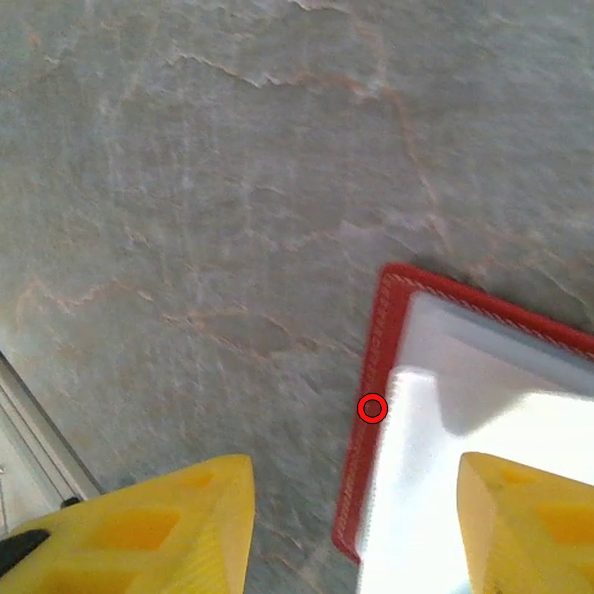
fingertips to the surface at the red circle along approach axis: 4.4cm
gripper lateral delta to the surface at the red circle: right: 0.6cm
